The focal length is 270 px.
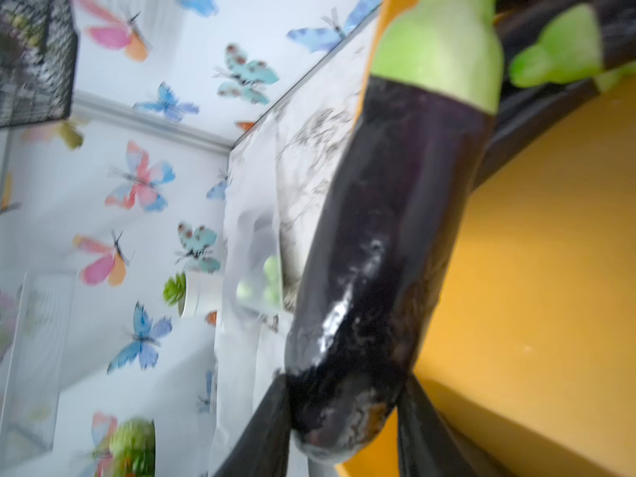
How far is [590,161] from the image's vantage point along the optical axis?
134 mm

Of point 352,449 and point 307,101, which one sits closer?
point 352,449

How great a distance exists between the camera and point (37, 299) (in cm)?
55.1

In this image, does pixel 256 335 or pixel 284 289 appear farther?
pixel 256 335

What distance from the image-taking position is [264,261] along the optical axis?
1.263ft

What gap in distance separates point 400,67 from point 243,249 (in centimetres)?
38.7

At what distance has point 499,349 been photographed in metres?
0.162

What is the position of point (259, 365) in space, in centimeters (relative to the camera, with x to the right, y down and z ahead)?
(-9.3, 19.3, 44.5)

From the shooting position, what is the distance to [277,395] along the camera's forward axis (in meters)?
0.082

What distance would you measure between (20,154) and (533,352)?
0.820 metres

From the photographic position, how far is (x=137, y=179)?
25.37 inches

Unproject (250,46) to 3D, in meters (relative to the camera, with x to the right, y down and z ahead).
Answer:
(-0.100, -0.269, 0.408)

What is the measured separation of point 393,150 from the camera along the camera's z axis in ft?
0.214

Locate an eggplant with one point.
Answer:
(398, 205)

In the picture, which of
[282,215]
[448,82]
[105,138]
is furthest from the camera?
[105,138]

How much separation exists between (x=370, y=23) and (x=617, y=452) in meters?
0.378

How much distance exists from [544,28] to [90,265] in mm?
769

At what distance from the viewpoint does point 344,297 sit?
70 millimetres
